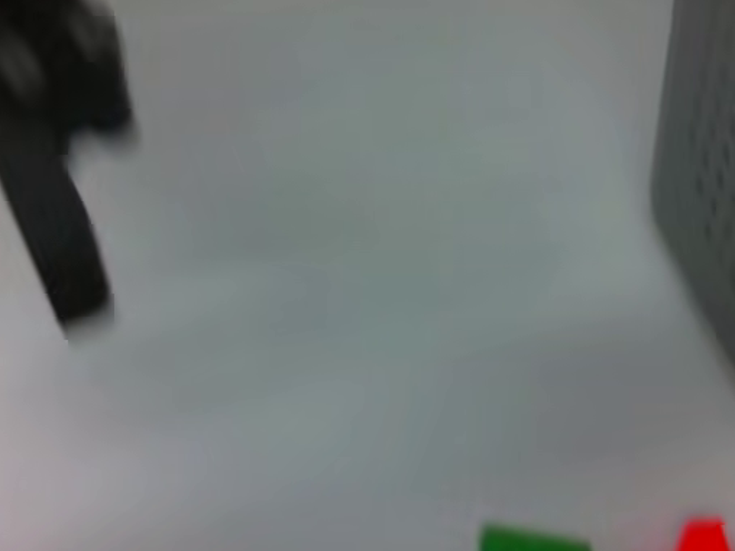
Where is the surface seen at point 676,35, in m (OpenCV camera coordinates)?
(0.092, -0.072, 0.266)

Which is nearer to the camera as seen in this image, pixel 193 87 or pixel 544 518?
pixel 544 518

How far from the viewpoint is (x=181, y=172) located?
0.38 meters

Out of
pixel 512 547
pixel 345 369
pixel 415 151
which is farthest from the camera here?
pixel 415 151

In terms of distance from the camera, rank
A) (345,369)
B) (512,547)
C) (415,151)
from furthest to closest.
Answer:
(415,151) → (345,369) → (512,547)

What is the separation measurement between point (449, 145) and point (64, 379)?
17.9 centimetres

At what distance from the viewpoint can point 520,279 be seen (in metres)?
0.32

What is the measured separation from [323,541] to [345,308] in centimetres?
8.7

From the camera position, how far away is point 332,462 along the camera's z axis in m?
0.29

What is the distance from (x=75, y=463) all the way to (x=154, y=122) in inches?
6.61

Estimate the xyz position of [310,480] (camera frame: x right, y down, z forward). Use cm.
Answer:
(-1.8, 6.6, 28.3)

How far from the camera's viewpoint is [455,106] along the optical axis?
38.3 cm

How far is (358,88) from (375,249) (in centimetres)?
9.6

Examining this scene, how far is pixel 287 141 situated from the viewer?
38.2 centimetres

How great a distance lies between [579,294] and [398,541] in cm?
11.0

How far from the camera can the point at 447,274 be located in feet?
1.07

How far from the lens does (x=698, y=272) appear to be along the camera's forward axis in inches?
11.35

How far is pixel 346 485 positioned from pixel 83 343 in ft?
0.38

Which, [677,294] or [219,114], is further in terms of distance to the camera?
[219,114]

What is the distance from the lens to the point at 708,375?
0.29 metres

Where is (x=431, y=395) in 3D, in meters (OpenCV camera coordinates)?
(0.022, 0.041, 0.296)

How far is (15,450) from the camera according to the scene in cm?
30.2

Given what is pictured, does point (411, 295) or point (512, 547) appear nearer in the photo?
point (512, 547)
